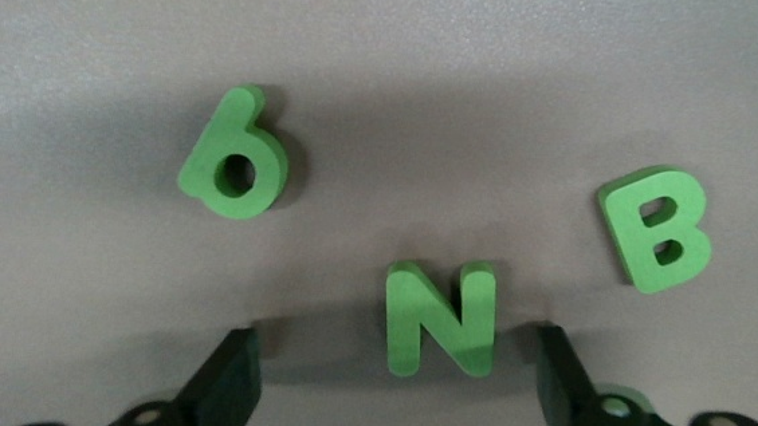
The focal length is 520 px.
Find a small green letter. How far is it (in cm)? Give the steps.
Pixel: (654, 269)
Edge pixels: (641, 171), (684, 281)
Size in pixels = sqrt((684 - 641)**2 + (281 - 171)**2) = 118 px
Real size ~ 3.2 cm
Depth = focal length * real size / size in pixels = 520 * 3.2 / 118 = 14.1 cm
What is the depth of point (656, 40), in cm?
13.2
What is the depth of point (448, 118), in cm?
13.6
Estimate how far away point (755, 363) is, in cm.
14.9
